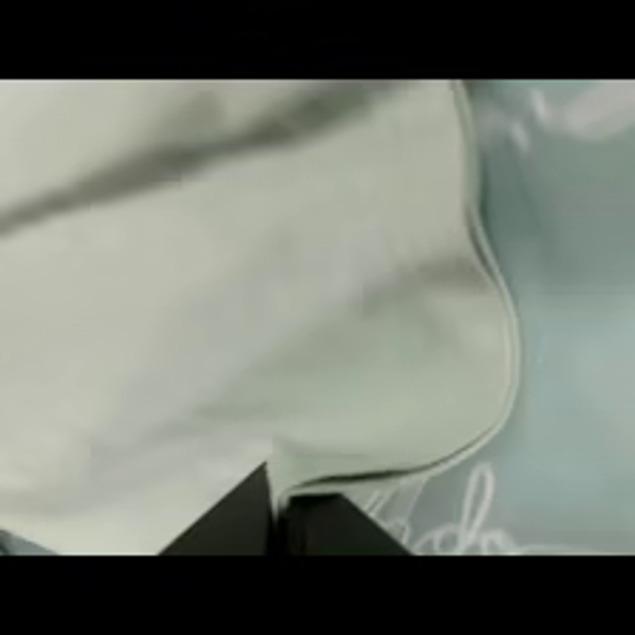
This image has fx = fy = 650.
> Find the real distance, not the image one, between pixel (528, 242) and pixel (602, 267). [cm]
1.8 cm
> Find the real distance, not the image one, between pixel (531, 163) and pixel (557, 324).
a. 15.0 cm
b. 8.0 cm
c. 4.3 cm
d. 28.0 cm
c. 4.3 cm
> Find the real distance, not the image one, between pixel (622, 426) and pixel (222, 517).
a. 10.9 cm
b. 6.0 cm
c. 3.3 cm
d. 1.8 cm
a. 10.9 cm
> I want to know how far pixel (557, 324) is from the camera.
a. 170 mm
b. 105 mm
a. 170 mm
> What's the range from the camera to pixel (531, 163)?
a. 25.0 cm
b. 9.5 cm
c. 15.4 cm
c. 15.4 cm
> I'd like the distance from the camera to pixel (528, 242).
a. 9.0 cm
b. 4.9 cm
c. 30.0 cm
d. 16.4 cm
d. 16.4 cm
